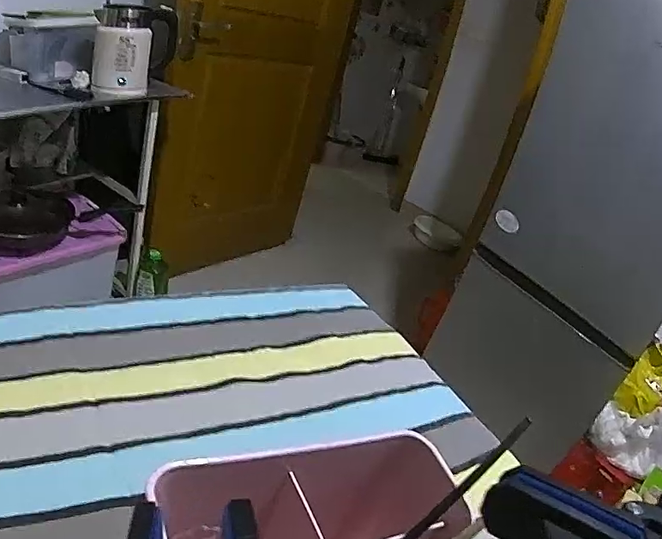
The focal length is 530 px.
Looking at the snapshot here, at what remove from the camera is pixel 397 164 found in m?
4.057

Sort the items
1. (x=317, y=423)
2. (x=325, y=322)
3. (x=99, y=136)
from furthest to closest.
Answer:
(x=99, y=136), (x=325, y=322), (x=317, y=423)

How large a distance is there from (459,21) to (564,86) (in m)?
2.017

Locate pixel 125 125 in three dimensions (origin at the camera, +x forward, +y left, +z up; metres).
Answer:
(1.479, 0.589, 0.456)

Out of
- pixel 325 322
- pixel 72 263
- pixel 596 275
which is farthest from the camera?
pixel 72 263

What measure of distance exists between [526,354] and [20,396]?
114.0cm

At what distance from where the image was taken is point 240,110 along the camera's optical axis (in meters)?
1.727

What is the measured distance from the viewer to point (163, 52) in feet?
4.148

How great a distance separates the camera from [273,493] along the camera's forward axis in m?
0.233

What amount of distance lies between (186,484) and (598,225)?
1.122 metres

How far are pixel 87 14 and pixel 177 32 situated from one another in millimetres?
263

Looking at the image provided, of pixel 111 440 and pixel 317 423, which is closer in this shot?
pixel 111 440

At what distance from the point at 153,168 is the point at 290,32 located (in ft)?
2.308

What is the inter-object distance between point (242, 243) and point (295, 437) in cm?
174.2

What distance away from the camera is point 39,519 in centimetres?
26.8

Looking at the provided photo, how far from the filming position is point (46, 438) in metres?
0.329

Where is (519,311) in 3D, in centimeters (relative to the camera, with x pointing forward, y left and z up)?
(121.9, -45.8, -8.1)

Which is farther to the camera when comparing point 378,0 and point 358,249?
point 378,0

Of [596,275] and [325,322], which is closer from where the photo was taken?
[325,322]

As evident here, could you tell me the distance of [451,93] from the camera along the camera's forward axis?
2955 mm

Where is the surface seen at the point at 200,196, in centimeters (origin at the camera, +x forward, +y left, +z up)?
(176.0, 43.3, 25.7)

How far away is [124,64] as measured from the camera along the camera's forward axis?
1.167 metres

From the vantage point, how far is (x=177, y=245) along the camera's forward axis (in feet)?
5.803
